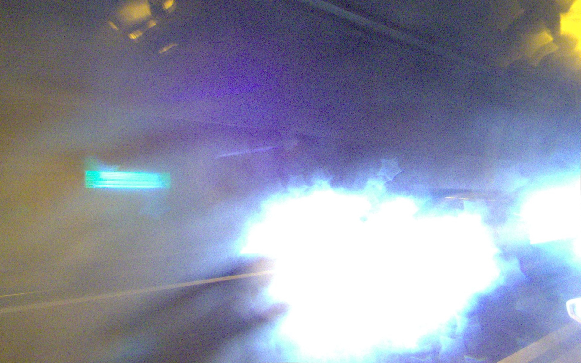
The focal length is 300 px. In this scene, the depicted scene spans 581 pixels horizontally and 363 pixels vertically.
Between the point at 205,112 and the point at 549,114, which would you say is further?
the point at 549,114

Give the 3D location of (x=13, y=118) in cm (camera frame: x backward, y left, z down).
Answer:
(-468, 439, -99)

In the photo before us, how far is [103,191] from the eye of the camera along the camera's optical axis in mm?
5322

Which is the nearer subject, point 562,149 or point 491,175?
point 491,175

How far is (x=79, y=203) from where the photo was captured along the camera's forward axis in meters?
5.11

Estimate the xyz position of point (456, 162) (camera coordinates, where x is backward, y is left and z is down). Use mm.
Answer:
(-10830, -5959, -728)

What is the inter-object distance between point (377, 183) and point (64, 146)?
7.43m

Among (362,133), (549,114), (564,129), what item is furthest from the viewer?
(564,129)

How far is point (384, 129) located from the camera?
8.82 m

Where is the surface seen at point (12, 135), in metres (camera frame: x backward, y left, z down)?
(-4.69, 4.40, -0.72)

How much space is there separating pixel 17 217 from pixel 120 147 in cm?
183

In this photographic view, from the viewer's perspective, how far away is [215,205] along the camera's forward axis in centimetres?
631

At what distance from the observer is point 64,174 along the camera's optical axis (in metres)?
5.05

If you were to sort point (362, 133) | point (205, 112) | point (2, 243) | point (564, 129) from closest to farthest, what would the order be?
point (2, 243) < point (205, 112) < point (362, 133) < point (564, 129)

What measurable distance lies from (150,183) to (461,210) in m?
5.61

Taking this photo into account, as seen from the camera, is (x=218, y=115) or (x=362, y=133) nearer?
(x=218, y=115)

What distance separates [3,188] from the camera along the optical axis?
15.2 feet

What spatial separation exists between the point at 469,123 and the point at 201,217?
9914mm

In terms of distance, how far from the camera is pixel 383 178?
894 centimetres

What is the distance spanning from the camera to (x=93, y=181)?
207 inches

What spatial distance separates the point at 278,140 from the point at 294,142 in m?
0.46

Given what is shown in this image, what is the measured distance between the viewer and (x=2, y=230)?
15.1ft

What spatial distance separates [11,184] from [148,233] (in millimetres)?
2126
